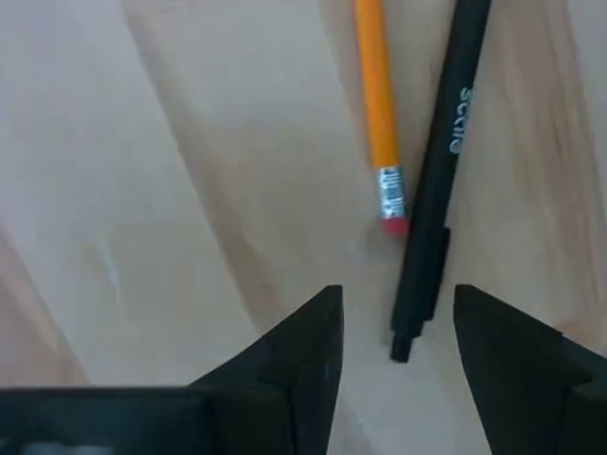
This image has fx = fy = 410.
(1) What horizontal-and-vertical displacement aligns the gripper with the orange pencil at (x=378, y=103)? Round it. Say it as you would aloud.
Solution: Left zero inches / up two inches.
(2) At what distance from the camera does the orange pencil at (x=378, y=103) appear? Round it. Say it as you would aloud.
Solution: Four inches.
